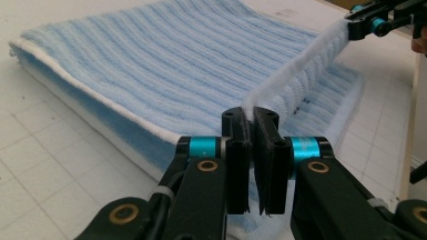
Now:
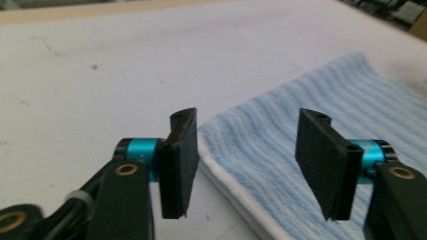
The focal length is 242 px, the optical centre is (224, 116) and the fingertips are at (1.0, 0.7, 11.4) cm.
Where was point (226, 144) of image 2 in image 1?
[73, 59]
